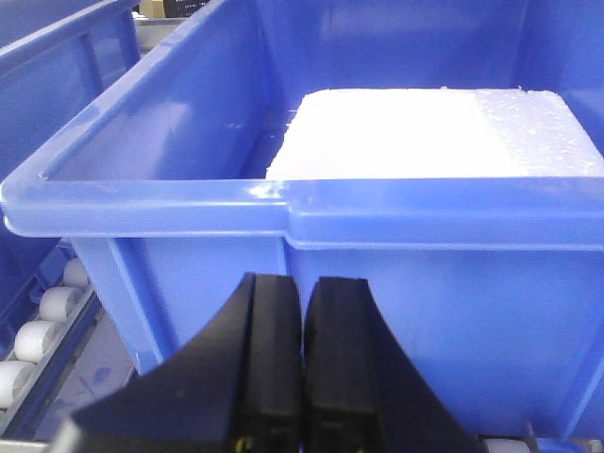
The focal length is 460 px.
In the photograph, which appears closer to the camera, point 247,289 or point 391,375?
point 391,375

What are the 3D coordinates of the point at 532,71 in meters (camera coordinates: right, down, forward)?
(0.266, -0.148, 0.517)

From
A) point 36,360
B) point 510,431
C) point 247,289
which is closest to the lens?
point 247,289

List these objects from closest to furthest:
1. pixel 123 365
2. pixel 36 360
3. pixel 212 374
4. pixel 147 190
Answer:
pixel 212 374 → pixel 147 190 → pixel 123 365 → pixel 36 360

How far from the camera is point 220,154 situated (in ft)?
1.37

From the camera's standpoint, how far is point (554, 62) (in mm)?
467

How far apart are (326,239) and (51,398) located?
237mm

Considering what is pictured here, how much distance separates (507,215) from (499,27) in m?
0.49

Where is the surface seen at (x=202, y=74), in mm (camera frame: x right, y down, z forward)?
(-70, -105, 371)

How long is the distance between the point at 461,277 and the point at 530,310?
0.04m

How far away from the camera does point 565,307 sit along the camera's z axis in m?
0.19

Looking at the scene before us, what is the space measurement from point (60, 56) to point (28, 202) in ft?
1.04

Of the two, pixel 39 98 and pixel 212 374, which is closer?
pixel 212 374

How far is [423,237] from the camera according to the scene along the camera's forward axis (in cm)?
15.1

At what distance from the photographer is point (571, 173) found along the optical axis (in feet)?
1.07

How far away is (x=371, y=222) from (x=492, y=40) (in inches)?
19.73

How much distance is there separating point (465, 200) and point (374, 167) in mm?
197

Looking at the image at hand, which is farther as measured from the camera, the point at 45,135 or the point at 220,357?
the point at 45,135

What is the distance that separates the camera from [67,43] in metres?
0.44

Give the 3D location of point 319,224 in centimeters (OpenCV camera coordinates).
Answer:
(0.9, 0.6, 15.2)

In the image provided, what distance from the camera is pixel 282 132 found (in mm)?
578

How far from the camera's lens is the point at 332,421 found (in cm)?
7.5

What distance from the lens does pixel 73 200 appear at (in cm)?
17.0
